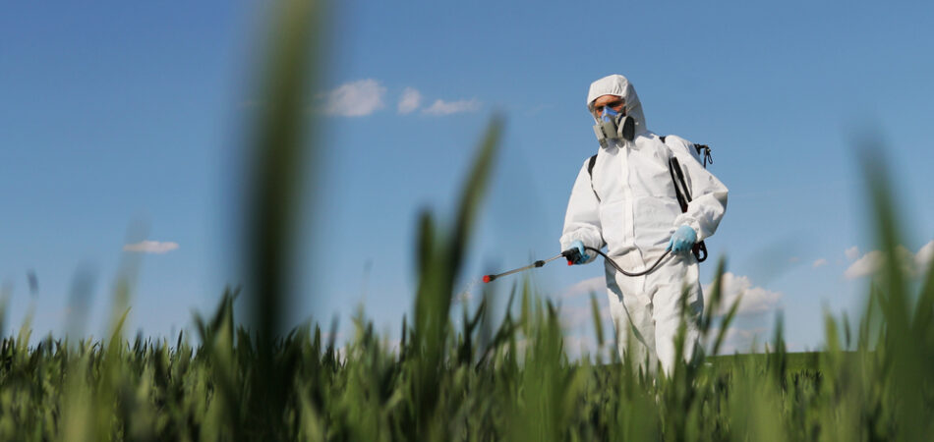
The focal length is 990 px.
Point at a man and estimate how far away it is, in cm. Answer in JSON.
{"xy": [643, 222], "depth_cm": 408.0}
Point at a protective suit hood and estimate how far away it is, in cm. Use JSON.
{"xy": [620, 91], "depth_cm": 419.7}
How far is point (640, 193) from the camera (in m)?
4.14
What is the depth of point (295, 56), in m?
1.34
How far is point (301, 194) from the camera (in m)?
1.35
